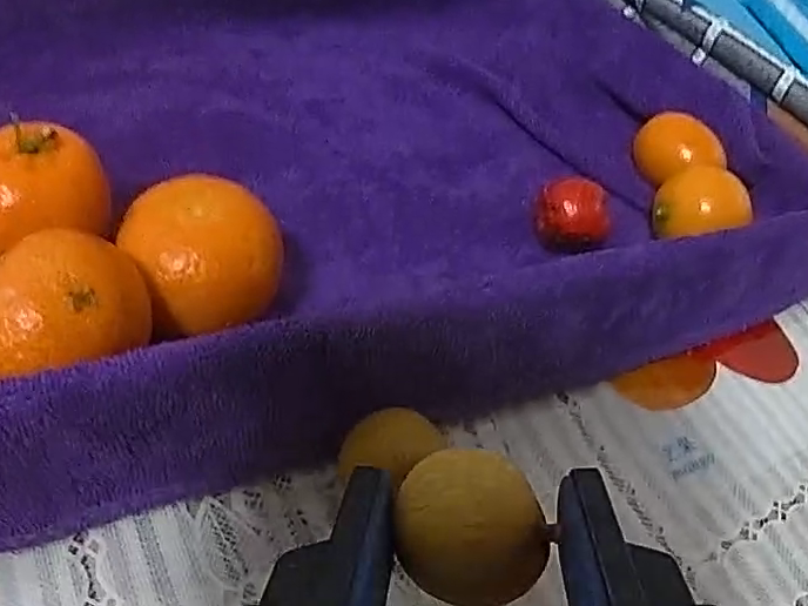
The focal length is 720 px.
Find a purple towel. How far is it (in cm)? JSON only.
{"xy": [398, 107], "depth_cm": 26.6}
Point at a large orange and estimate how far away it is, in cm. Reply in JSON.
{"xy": [32, 176], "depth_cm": 13.9}
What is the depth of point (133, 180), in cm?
19.7
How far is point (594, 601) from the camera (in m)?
0.086
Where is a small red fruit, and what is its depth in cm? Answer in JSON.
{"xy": [574, 208], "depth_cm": 21.6}
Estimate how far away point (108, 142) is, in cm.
20.7
